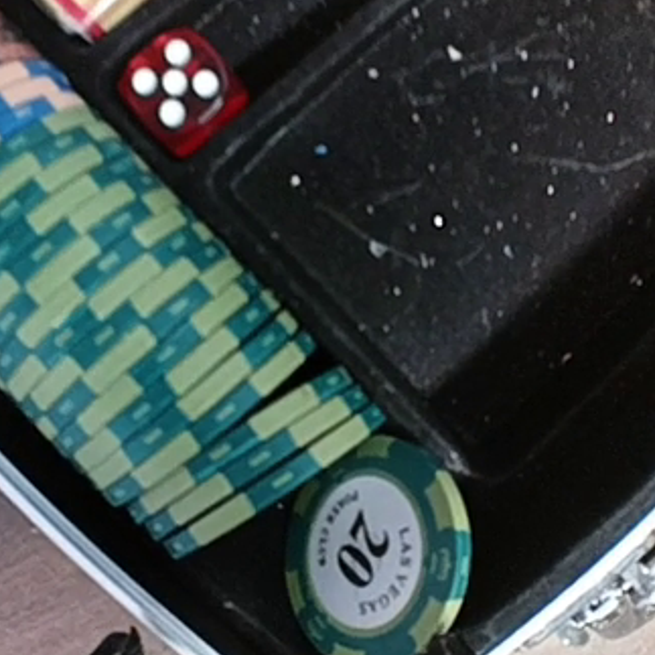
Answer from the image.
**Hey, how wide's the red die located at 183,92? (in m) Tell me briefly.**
About 0.016 m.

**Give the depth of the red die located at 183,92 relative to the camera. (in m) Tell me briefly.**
About 0.101 m.

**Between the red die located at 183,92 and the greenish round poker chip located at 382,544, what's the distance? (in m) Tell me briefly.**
Around 0.077 m, point to point.

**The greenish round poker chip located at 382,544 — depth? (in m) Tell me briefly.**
0.103 m or so.

